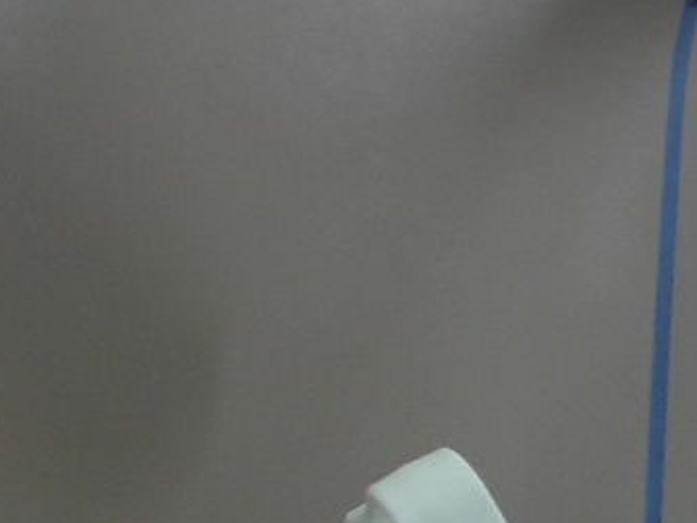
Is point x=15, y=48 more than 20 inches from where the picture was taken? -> no
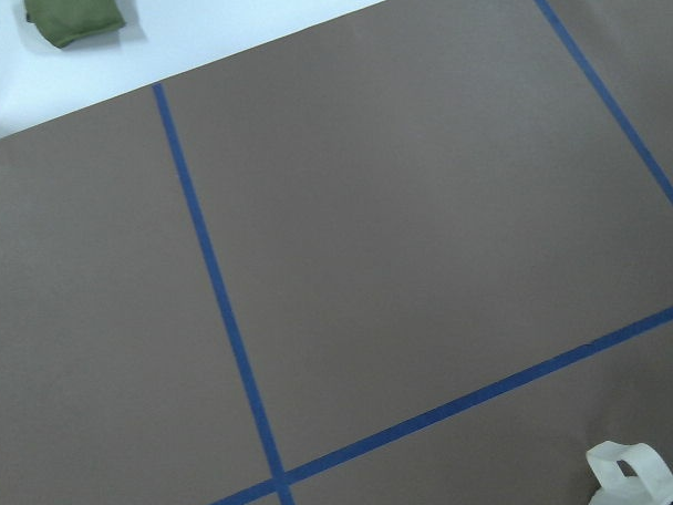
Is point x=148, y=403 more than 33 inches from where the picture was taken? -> no
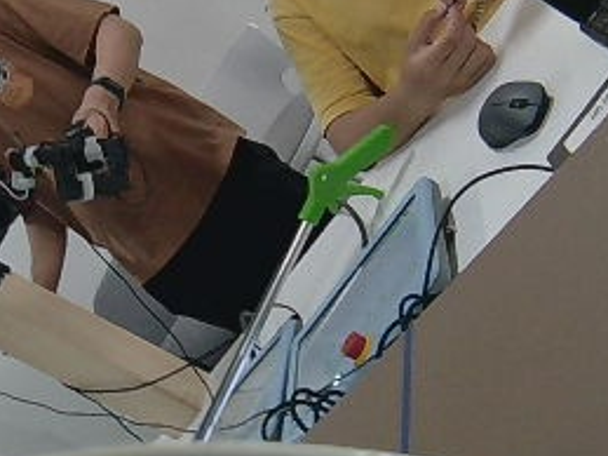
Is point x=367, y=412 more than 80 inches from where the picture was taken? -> no
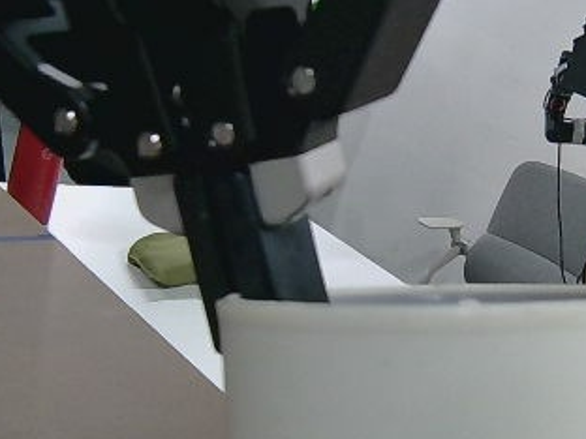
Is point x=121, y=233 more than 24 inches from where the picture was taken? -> yes
